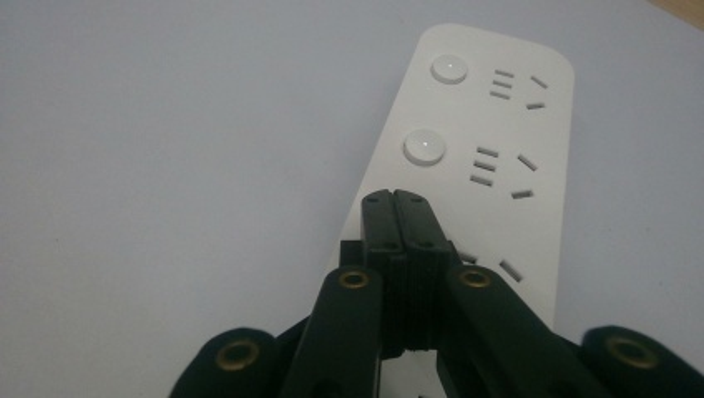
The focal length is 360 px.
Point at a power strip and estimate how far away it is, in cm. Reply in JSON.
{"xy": [472, 145], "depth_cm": 13.1}
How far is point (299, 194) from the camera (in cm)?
15.7
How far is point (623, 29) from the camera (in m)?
0.216
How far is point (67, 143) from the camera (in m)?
0.166
